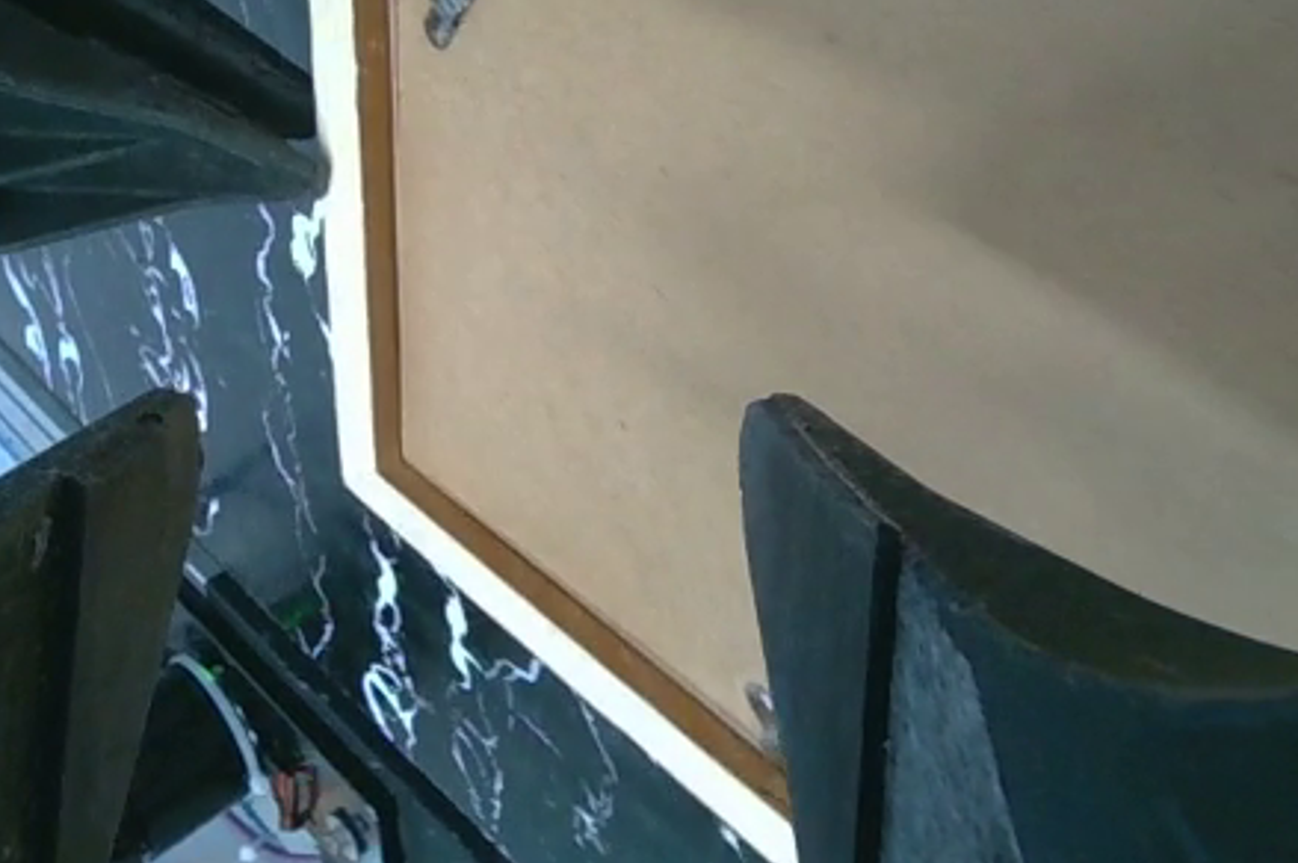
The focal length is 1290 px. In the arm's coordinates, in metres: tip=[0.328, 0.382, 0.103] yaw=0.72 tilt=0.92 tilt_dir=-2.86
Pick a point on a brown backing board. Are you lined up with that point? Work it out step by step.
Brown backing board: at (1104, 78)
Going straight down, the gripper lands at: (841, 226)
Gap right in the image ≈ 0.033 m
Gap up in the image ≈ 0.033 m
Image right, in the arm's axes = (cos(yaw), sin(yaw)) = (cos(0.72), sin(0.72)) = (0.752, 0.659)
Image up, in the arm's axes = (-sin(yaw), cos(yaw)) = (-0.659, 0.752)
Move = gap right * image right + gap up * image up = 0.033 * (0.752, 0.659) + 0.033 * (-0.659, 0.752) = (0.003, 0.047) m
Target = tip + move = (0.328, 0.382) + (0.003, 0.047) = (0.331, 0.429) m
Distance to move = sqrt(0.003^2 + 0.047^2) = 0.047 m
Lined up (within 0.02 m)? 0.047 >= 0.02, so no
